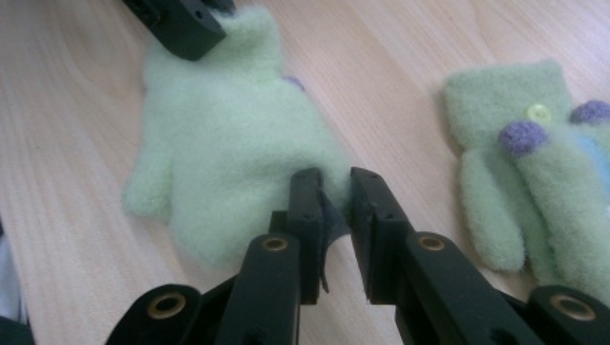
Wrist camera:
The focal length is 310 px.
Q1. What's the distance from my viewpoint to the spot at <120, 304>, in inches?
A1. 4.5 inches

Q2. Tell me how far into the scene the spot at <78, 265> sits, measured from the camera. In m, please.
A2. 0.119 metres

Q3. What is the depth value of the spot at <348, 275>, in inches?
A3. 4.8 inches

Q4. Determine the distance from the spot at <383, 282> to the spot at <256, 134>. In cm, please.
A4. 5.1 centimetres

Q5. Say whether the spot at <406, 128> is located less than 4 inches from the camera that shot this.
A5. No

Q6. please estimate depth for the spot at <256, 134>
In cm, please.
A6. 8.9 centimetres

